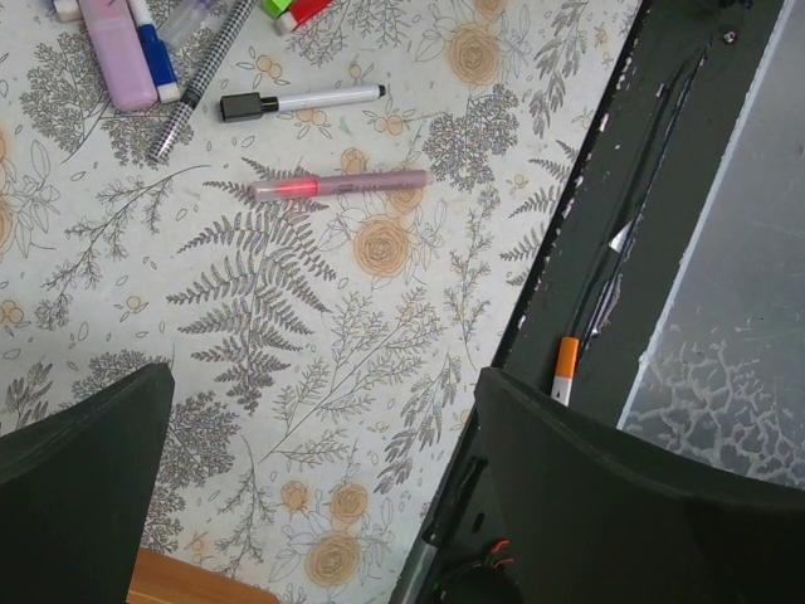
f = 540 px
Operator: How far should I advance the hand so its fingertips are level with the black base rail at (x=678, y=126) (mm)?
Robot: Roughly 299 millimeters ahead of the tips.
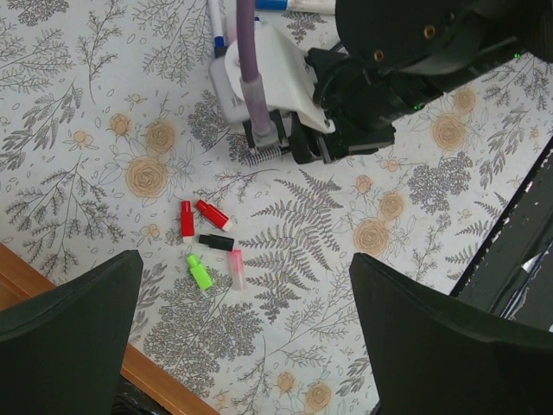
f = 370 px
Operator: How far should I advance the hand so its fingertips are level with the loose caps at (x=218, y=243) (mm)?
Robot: Roughly 125 millimeters ahead of the tips.
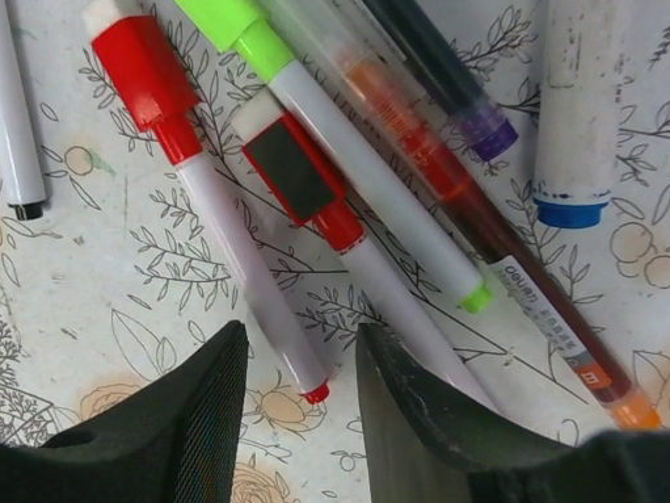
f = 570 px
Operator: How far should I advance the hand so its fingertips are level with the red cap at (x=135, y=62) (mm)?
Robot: Roughly 36 millimeters ahead of the tips.
